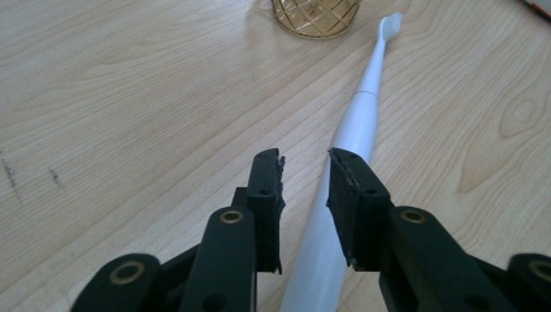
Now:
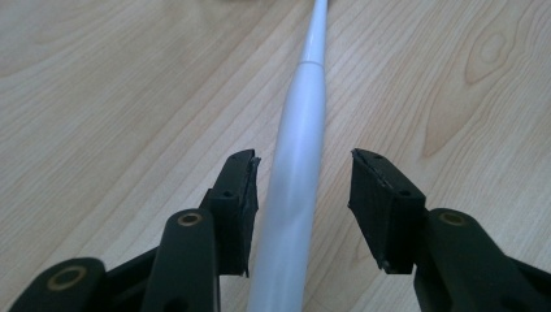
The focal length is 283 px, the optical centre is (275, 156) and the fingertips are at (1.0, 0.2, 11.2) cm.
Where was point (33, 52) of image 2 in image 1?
[134, 50]
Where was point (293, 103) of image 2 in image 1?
[349, 122]
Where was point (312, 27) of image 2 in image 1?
[370, 66]
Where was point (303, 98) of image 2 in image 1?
[358, 118]
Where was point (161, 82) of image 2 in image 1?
[234, 89]
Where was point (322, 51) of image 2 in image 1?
[378, 86]
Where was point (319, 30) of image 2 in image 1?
[376, 69]
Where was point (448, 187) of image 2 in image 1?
[482, 223]
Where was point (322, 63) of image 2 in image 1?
[377, 95]
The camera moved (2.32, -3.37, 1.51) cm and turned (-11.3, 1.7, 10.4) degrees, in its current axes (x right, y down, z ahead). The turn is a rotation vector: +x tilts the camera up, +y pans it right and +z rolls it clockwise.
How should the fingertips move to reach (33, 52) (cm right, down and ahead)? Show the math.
In image 1: (134, 50)
Lens distortion: small
Corrected for the turn = (134, 50) rotated by (11.3, -1.7, -10.4) degrees = (85, 11)
Shift in x = 85 − 33 = 52 px
Pixels from centre = 85 − 275 = -190 px
Depth = (focal length × move right − pixels from centre × move ahead) ÷ shift = (283 × 2.32 − (-190) × 1.51) ÷ 52 = (656.56 − (-286.9)) ÷ 52 = 943.46 ÷ 52 = 18.1 cm
Right of the camera ≈ -15.7 cm
Down from the camera ≈ -6.7 cm
Offset = (right, down, depth) − fingertips = (-15.7, -6.7, 18.1) − (1.0, 0.2, 11.2) = (-16.7, -6.9, 6.9) cm
Would closing now pinch that exact spot? no
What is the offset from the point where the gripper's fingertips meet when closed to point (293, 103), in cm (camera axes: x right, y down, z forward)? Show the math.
In image 1: (349, 122)
Lens distortion: small
Corrected for the turn = (349, 122) rotated by (11.3, -1.7, -10.4) degrees = (331, 51)
Shift in y = 51 − 103 = -52 px
Pixels from centre = 51 − 156 = -105 px
Depth = (focal length × move down − pixels from centre × move ahead) ÷ shift = (283 × (-3.37) − (-105) × 1.51) ÷ (-52) = (-953.71 − (-158.55)) ÷ (-52) = -795.16 ÷ (-52) = 15.3 cm
Right of the camera = (x − centre x) × depth ÷ focal length = (293 − 275) × 15.3 ÷ 283 = 1.0 cm
Down from the camera = (y − centre y) × depth ÷ focal length = (103 − 156) × 15.3 ÷ 283 = -2.9 cm
Offset = (right, down, depth) − fingertips = (1.0, -2.9, 15.3) − (1.0, 0.2, 11.2) = (0.0, -3.1, 4.1) cm
Would closing now pinch that exact spot? no
